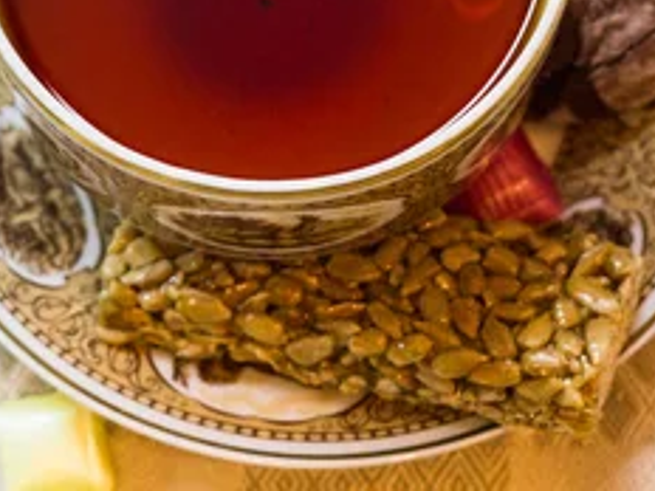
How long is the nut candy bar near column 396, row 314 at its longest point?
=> 8.5 cm.
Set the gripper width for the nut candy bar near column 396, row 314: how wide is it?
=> 2.6 cm.
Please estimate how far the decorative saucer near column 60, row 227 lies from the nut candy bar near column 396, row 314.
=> 5.7 cm.
